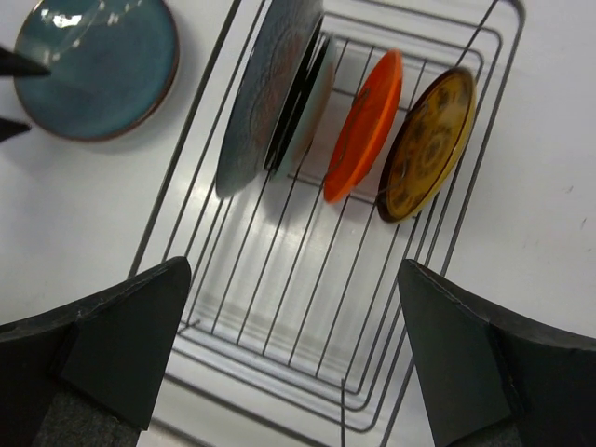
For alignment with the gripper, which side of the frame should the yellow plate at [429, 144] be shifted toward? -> left
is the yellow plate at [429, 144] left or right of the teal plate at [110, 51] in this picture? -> right
